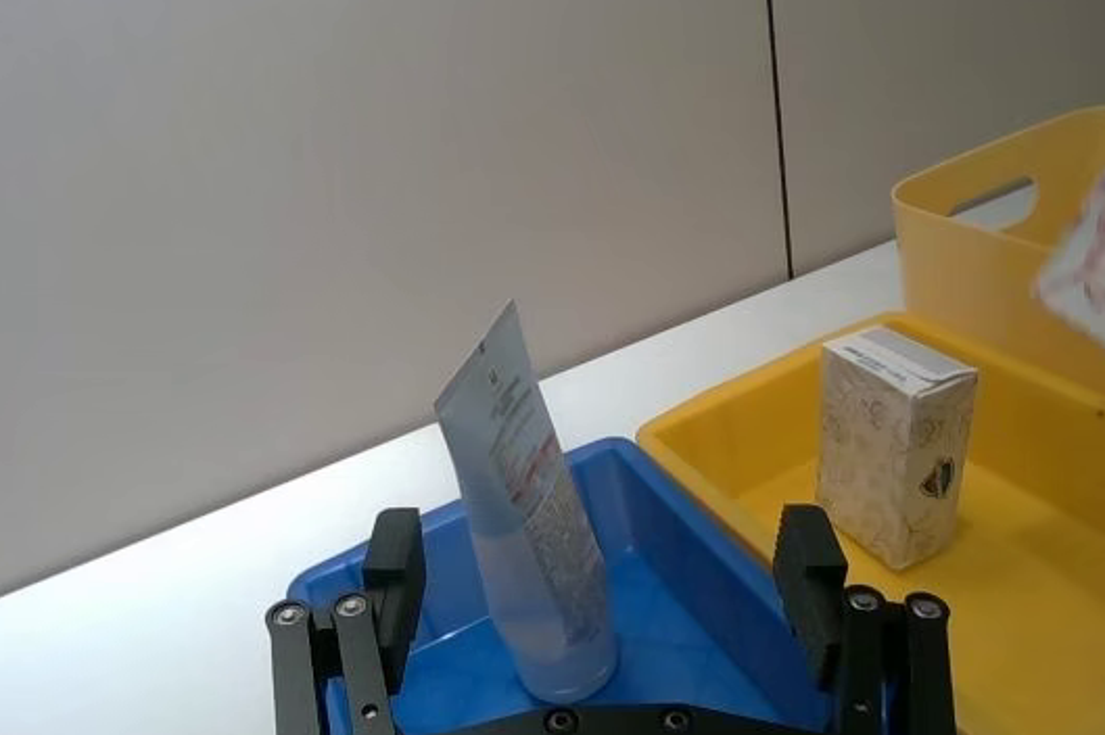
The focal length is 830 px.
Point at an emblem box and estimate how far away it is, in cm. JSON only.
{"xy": [897, 445], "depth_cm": 34.4}
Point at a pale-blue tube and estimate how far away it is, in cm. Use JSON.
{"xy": [527, 508], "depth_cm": 26.7}
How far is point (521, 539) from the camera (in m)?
0.267
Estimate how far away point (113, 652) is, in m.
0.426
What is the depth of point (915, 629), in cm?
14.8
